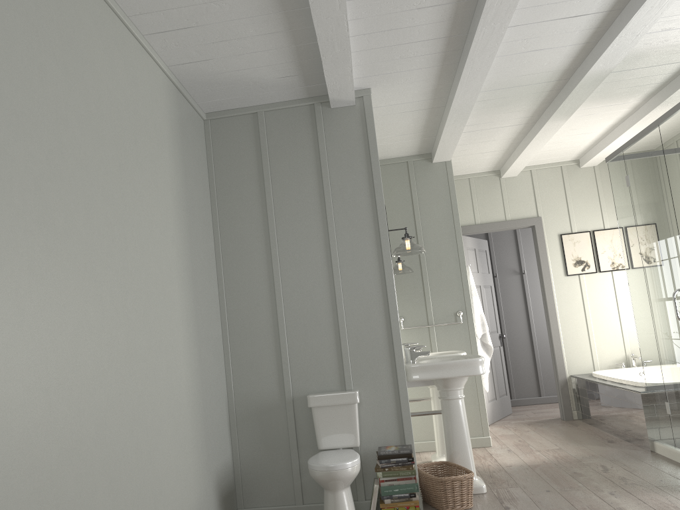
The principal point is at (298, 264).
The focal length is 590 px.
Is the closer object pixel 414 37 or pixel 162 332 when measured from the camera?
pixel 162 332

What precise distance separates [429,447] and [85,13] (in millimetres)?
4516

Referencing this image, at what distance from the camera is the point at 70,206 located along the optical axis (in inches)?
83.1

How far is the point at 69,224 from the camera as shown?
2.09 meters

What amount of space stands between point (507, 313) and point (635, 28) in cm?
485

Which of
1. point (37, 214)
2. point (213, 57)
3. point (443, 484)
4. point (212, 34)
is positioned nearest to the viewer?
point (37, 214)

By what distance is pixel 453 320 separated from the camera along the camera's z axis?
18.0ft

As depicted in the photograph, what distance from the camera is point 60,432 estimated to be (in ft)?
6.14

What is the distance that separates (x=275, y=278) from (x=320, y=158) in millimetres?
874

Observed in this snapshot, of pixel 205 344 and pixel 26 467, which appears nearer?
pixel 26 467

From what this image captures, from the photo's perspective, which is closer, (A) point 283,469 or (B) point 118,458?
(B) point 118,458

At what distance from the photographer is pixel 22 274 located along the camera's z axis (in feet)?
5.81

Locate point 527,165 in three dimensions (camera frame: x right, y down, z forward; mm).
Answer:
(2531, -1097, 6493)

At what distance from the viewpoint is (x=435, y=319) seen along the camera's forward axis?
5.51 metres

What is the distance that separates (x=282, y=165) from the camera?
13.2ft

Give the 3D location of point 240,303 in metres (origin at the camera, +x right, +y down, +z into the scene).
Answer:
(-0.40, 0.26, 3.97)

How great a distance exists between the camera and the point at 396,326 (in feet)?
12.5

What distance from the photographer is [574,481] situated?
3.99 metres

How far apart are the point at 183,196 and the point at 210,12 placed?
105 cm

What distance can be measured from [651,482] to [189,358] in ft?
10.0

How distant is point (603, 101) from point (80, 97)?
4.17 m

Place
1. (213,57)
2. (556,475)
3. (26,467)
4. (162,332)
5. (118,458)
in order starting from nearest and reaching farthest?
(26,467)
(118,458)
(162,332)
(213,57)
(556,475)

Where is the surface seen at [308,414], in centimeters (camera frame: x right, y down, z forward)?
(6, 98, 383)
